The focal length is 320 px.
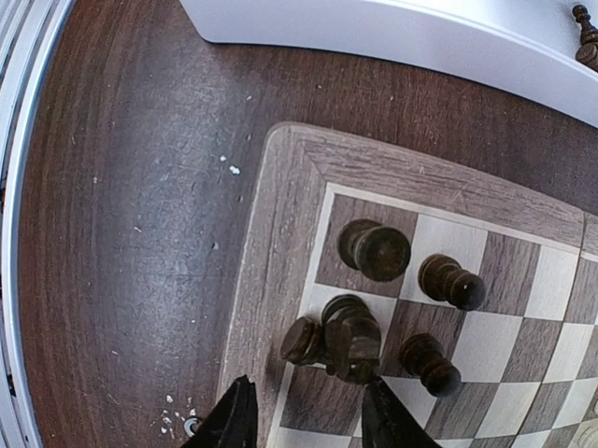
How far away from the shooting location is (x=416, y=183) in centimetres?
10.4

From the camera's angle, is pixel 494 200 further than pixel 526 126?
No

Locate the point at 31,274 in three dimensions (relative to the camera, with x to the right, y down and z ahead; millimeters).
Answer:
(-149, 29, 128)

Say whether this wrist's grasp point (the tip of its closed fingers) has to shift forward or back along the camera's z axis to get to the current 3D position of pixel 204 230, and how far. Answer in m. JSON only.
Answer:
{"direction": "forward", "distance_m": 0.036}

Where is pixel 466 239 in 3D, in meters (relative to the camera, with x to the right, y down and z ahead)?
(0.059, 0.006, 0.105)

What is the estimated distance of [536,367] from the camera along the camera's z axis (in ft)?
0.350

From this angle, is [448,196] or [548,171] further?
[548,171]

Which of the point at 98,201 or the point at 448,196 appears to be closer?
the point at 448,196

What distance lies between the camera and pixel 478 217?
10.5 cm

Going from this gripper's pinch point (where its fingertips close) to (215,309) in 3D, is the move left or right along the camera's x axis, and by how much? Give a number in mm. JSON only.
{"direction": "left", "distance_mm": 40}

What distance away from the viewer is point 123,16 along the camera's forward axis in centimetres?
12.5

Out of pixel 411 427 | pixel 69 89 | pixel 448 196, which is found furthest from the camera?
pixel 69 89

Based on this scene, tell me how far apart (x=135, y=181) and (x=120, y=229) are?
2.3 centimetres

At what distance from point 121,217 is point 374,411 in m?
0.127

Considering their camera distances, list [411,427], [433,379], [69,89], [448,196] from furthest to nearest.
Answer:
[69,89]
[448,196]
[433,379]
[411,427]

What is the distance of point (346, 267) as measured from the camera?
0.105m

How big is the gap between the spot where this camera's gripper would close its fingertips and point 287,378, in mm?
16

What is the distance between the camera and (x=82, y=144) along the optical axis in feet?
0.416

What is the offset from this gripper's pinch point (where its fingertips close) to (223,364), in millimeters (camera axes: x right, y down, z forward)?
(-31, -2, 14)

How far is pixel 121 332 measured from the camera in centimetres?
12.9

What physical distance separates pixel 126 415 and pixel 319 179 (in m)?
0.157

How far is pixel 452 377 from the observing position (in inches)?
3.14

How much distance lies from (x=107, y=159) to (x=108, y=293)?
2.49 inches

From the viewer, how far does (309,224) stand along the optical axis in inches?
4.10

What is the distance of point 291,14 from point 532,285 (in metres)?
0.142

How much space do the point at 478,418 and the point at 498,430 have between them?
1.8cm

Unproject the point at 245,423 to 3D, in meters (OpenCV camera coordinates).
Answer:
(-0.017, 0.058, 0.077)
